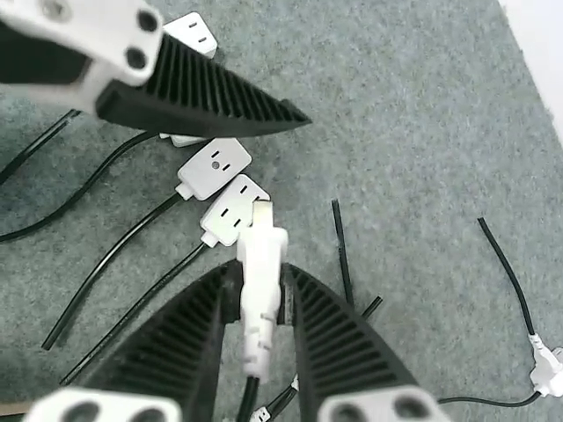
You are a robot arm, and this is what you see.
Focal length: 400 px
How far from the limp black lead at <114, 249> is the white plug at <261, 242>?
17.3 cm
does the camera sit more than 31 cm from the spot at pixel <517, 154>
Yep
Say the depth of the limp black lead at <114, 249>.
27.2 cm
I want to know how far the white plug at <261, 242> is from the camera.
13.9 cm
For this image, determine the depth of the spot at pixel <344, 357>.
9.1 cm
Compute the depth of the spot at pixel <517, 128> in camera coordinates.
40.7 cm
